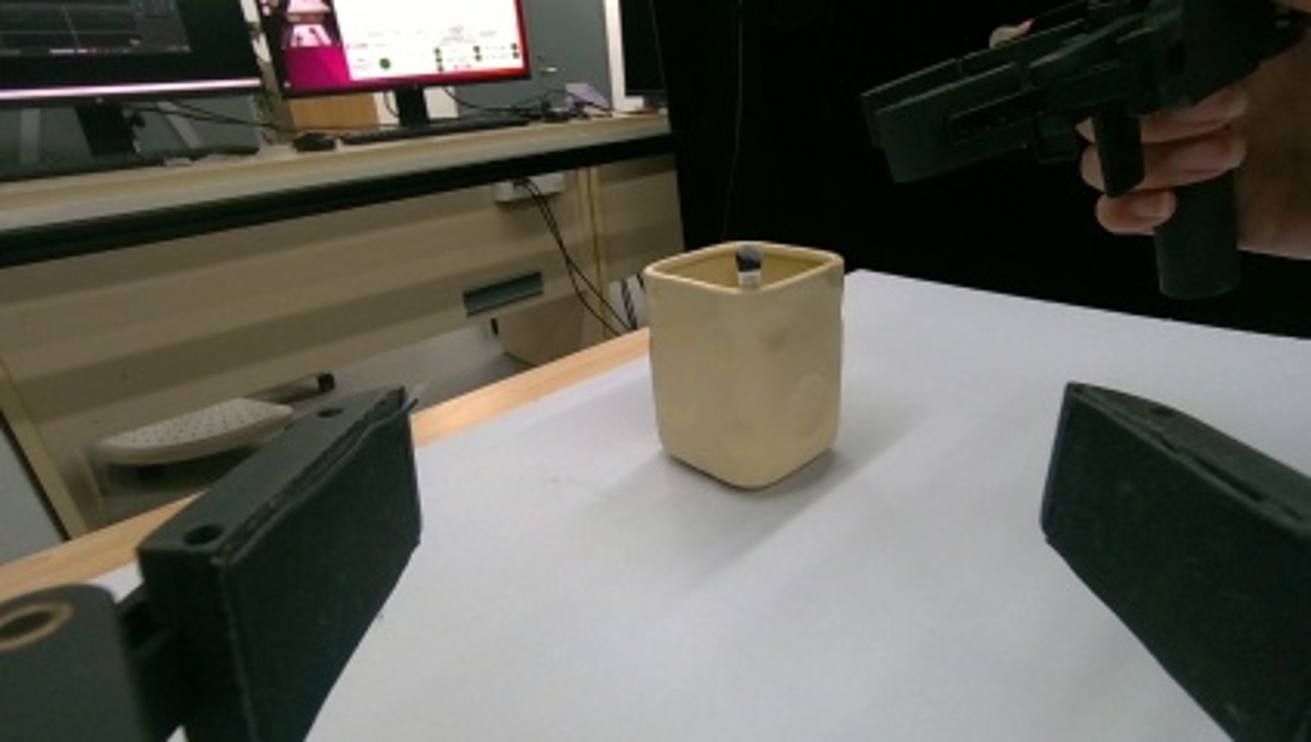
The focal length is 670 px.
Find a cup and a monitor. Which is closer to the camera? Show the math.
Cup: pixel (743, 326), depth ≈ 30.0 cm
Monitor: pixel (397, 47), depth ≈ 157.6 cm
Compare the depths: 30.0 < 157.6
Closer: cup
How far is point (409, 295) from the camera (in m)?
1.463
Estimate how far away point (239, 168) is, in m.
1.168
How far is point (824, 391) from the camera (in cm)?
34.3
